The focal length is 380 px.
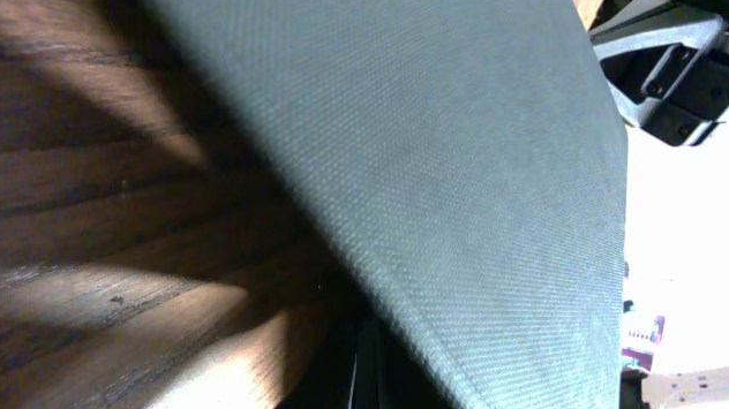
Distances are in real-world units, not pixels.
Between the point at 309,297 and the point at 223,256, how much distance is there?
37 millimetres

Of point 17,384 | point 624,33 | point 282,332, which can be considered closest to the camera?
point 17,384

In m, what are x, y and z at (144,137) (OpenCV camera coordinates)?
(-0.043, -0.013, 0.073)

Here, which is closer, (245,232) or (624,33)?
(245,232)

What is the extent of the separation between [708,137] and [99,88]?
0.287 metres

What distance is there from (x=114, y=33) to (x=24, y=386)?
62mm

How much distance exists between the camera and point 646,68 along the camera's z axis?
0.212m

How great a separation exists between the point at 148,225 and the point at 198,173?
15 mm

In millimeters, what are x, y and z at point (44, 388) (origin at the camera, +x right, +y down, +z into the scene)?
(-55, 32, 64)

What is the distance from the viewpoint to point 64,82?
6.2 centimetres

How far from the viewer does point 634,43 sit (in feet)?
0.628

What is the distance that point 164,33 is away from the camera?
0.244ft

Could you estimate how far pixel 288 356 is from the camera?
0.114m

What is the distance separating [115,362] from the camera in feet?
0.241

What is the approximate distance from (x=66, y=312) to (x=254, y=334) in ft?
0.149

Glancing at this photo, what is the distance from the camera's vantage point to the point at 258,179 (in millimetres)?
98

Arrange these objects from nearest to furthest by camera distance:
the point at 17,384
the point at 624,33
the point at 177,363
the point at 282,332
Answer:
the point at 17,384, the point at 177,363, the point at 282,332, the point at 624,33

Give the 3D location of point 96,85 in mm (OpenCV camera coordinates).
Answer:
(-48, -21, 66)

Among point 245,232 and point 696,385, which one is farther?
point 696,385

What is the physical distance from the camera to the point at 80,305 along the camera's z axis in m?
0.067

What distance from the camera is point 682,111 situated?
0.212 m

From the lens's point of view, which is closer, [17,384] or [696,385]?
[17,384]

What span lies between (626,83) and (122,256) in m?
0.265
